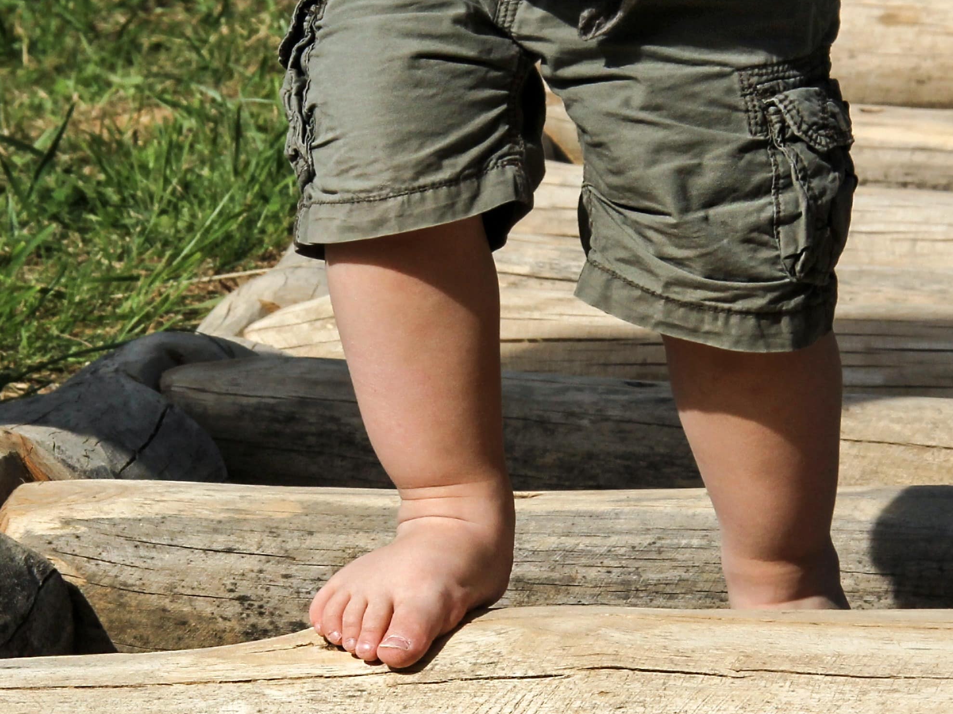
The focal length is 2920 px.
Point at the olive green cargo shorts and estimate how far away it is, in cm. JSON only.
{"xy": [623, 76], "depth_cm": 125.9}
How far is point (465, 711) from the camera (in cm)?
118.8
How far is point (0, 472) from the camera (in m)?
1.46
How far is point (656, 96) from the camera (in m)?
1.26
